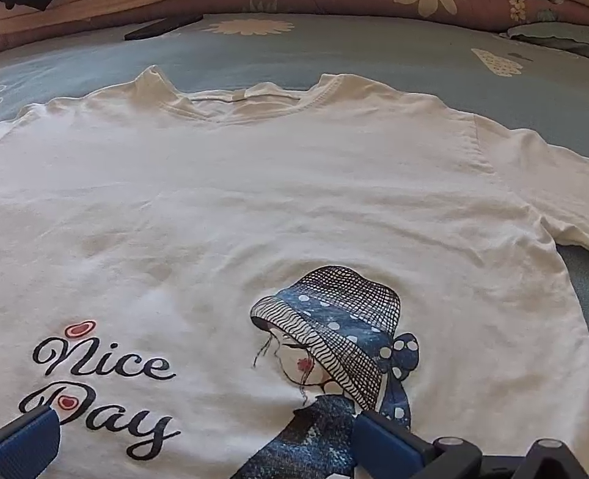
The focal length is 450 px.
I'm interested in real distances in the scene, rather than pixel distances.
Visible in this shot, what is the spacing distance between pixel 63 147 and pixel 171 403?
279mm

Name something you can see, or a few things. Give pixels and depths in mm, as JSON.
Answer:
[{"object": "blue flowered bedsheet", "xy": [345, 51], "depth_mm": 554}, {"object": "flat white cotton long-sleeved shirt", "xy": [193, 205], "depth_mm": 259}]

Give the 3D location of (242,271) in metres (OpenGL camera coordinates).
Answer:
(-0.024, -0.015, -0.211)

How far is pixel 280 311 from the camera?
190mm

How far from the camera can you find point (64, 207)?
26.4 centimetres

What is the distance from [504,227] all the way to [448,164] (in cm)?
7.4

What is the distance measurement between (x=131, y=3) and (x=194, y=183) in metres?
0.809

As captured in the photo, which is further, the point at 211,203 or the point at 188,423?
the point at 211,203

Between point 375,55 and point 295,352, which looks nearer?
point 295,352

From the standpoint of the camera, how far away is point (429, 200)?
25.9 centimetres

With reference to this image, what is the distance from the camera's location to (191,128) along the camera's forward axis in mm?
355

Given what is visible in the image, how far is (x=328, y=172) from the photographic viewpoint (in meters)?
0.287

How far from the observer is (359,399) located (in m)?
0.156

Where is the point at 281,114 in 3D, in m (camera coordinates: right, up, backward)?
(-0.008, 0.105, -0.371)

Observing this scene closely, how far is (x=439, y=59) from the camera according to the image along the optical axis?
21.23 inches

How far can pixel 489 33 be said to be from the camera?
793 mm

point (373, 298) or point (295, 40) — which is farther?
point (295, 40)

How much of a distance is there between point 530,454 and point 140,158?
0.998ft
